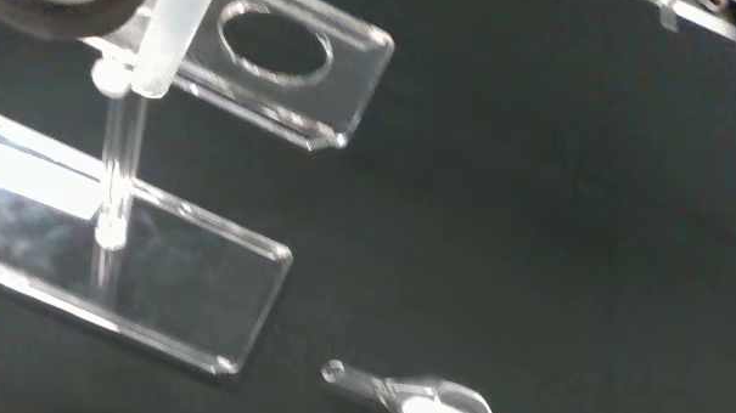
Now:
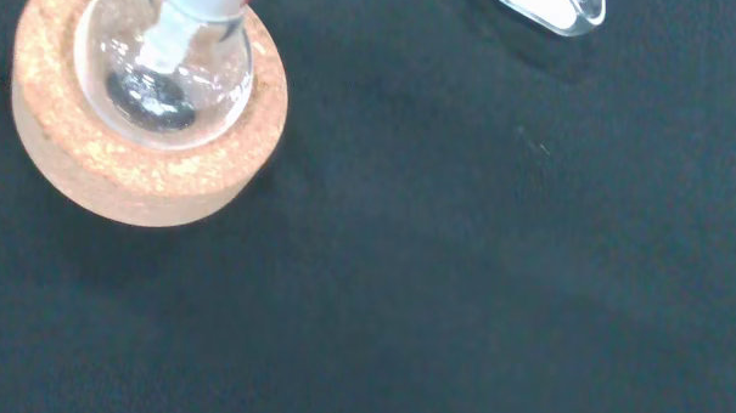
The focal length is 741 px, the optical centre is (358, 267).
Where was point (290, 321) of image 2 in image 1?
out of view
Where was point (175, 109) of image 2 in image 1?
out of view
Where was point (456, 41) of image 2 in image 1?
out of view
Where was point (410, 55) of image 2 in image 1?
out of view
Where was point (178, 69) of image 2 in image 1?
out of view
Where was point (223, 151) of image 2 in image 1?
out of view
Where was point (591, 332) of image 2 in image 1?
out of view
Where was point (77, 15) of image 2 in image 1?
out of view
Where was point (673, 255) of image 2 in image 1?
out of view
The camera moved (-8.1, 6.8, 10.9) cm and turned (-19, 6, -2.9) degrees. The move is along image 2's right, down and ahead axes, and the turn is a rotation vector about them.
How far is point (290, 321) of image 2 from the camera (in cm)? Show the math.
Same point in image 1: out of view, so can't triangulate
Depth by eye ≈ 25.2 cm
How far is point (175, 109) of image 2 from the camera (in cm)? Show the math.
Same point in image 1: out of view, so can't triangulate
Depth by eye ≈ 21.3 cm
